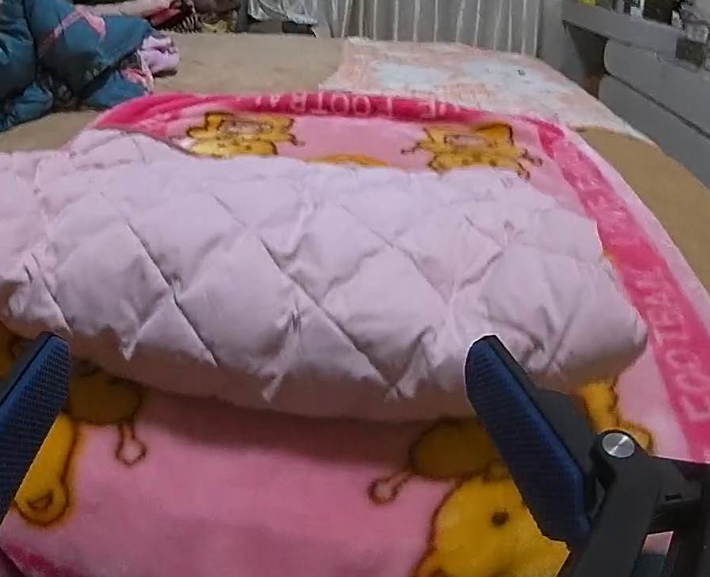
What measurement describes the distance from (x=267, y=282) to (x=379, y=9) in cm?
271.1

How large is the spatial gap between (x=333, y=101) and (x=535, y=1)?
236.1 centimetres

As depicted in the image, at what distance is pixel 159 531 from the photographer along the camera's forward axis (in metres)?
0.265

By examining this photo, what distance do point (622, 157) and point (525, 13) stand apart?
7.360 feet

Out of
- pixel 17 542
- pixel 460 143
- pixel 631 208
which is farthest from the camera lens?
pixel 460 143

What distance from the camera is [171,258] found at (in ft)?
1.042

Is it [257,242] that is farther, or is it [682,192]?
[682,192]

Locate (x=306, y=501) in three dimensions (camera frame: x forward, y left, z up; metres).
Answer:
(0.287, 0.025, -0.136)

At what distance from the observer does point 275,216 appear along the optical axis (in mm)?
360

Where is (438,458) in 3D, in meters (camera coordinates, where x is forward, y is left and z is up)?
(0.311, -0.058, -0.114)

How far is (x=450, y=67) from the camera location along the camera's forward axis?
4.467 feet

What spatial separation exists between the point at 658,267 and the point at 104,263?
0.573 meters

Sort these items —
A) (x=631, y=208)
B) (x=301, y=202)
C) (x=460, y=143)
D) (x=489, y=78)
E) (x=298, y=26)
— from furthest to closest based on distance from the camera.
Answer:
(x=298, y=26) > (x=489, y=78) > (x=460, y=143) > (x=631, y=208) > (x=301, y=202)

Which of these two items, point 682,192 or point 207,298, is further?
point 682,192

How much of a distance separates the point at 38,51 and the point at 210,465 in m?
0.982

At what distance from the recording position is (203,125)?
0.796 m

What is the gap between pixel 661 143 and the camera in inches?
64.88

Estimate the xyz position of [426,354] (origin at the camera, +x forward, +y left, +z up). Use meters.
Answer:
(0.310, -0.046, -0.043)

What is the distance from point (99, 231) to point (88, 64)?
787mm

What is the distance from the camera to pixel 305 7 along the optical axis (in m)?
2.544

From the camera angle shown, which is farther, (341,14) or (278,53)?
(341,14)

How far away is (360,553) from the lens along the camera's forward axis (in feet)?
0.863

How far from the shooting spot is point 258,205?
36.7 cm
